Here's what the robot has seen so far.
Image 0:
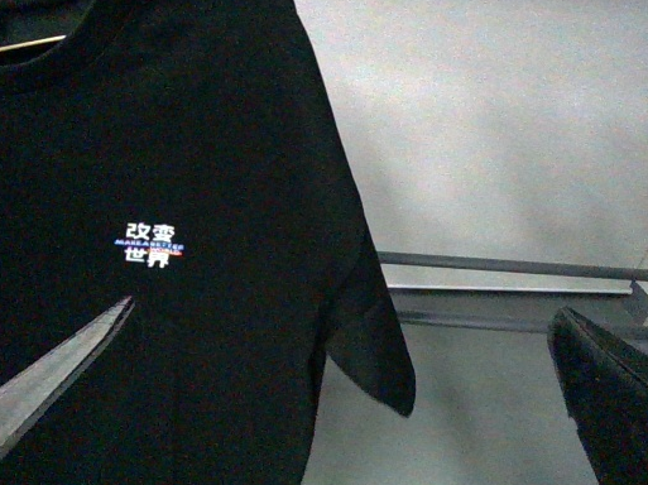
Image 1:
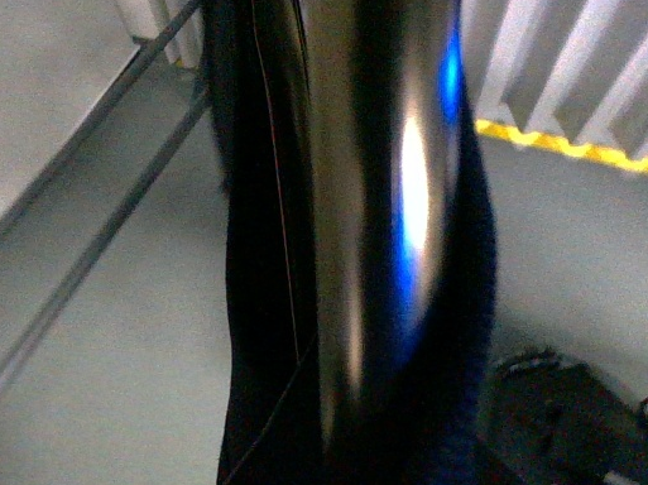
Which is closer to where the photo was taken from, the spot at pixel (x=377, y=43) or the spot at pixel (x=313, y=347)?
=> the spot at pixel (x=377, y=43)
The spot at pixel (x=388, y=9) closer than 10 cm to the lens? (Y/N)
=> Y
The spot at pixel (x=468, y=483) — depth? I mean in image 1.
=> 6.1 cm
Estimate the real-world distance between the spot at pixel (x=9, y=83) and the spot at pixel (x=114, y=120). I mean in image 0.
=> 5.5 cm
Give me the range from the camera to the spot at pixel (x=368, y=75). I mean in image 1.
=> 6.2 cm
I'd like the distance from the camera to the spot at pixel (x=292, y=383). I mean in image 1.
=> 7.5 cm
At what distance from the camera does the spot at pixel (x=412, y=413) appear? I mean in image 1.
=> 7.1 cm
